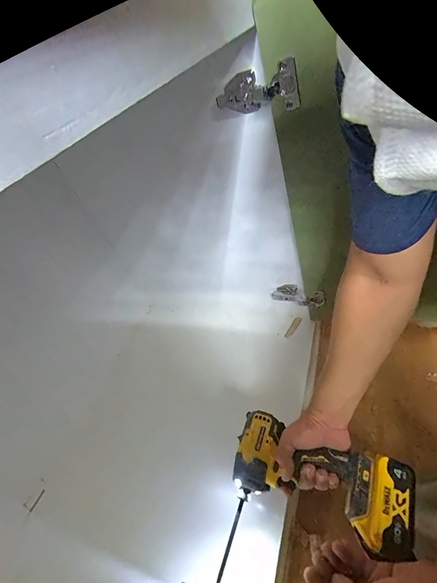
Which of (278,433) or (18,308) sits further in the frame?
(18,308)

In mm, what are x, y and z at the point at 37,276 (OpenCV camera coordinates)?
(-356, -29, 587)

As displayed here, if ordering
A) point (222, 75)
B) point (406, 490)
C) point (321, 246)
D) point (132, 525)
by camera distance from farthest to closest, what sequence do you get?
point (132, 525) → point (321, 246) → point (222, 75) → point (406, 490)

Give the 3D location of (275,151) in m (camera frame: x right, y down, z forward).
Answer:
(0.099, -0.245, 0.524)

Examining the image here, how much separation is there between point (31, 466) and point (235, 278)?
61.9 cm

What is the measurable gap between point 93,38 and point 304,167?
38.4 centimetres

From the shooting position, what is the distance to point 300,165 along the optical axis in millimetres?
478

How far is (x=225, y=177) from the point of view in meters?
0.565

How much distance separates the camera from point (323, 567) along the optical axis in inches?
14.13

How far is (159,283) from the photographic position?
901mm

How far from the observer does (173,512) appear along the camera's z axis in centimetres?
68.3

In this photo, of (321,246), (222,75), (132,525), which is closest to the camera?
(222,75)

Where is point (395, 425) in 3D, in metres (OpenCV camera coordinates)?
(0.358, 0.271, 0.604)

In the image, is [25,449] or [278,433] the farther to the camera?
[25,449]

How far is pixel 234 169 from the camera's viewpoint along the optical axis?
553mm

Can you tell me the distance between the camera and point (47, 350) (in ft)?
2.429

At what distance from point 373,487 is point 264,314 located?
0.468m

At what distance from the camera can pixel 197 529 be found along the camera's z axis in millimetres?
677

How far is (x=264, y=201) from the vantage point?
23.38 inches

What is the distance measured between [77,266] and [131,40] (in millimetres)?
545

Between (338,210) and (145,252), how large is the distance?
0.500 metres

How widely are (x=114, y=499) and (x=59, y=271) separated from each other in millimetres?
518

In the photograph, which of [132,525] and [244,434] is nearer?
[244,434]
